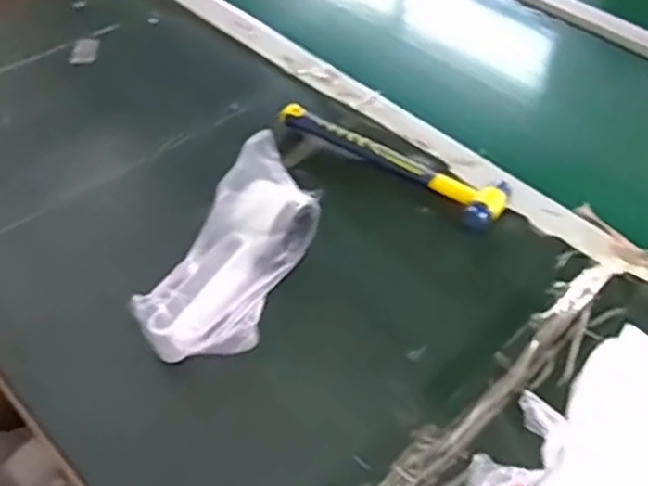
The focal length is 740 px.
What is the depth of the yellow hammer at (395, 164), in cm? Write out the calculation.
Edges: (277, 118), (508, 206)
True span parallel to the image plane: about 23.9 cm
Apparent span = sqrt((508 - 277)^2 + (206 - 118)^2) = 247 px
Distance = focal length * true span / apparent span = 740 * 23.9 / 247 = 71.6 cm
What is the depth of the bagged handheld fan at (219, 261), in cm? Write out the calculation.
Edges: (295, 181), (164, 362)
True span parallel to the image plane: about 17.8 cm
Apparent span = sqrt((295 - 164)^2 + (362 - 181)^2) = 223 px
Distance = focal length * true span / apparent span = 740 * 17.8 / 223 = 59.1 cm
